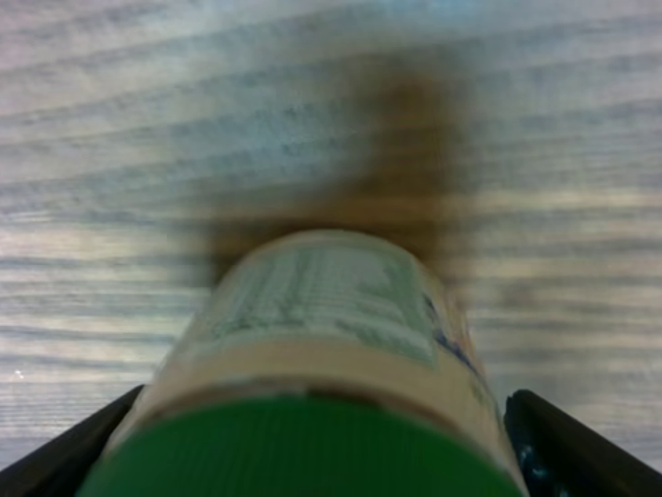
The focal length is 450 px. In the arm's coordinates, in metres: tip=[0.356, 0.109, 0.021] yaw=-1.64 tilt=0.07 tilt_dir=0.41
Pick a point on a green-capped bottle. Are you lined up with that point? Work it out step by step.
Green-capped bottle: pixel (317, 347)
Spot straight below the gripper: (342, 340)
Offset right in the image ≈ -0.003 m
Offset up in the image ≈ 0.028 m
Image right, in the arm's axes = (cos(yaw), sin(yaw)) = (cos(-1.64), sin(-1.64)) = (-0.069, -0.998)
Image up, in the arm's axes = (-sin(yaw), cos(yaw)) = (0.998, -0.069)
Move = offset right × image right + offset up × image up = -0.003 × (-0.069, -0.998) + 0.028 × (0.998, -0.069) = (0.028, 0.001) m
New position = tip + move = (0.356, 0.109) + (0.028, 0.001) = (0.384, 0.110) m
Length of the move = √(0.028² + 0.001²) = 0.028 m
Lined up (within 0.02 m)? 0.028 ≥ 0.02, so no
